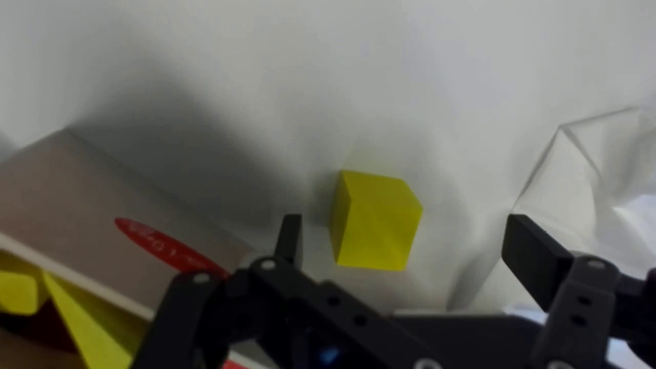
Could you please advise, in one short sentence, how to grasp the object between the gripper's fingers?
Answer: Close the fingers gently on opposite sides of the yellow block before lifting it.
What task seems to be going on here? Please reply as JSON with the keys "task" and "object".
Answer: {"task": "picking up a block", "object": "yellow block"}
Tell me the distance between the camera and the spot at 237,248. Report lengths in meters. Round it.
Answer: Roughly 0.16m.
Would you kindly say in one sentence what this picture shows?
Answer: A black gripper is poised around a yellow block on a white surface, with an open box with a red oval mark and yellow pieces inside at the lower left and crumpled white material at the right.
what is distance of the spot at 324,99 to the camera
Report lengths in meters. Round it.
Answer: Estimated at 0.14m.
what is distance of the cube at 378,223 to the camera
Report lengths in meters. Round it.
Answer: Around 0.13m.
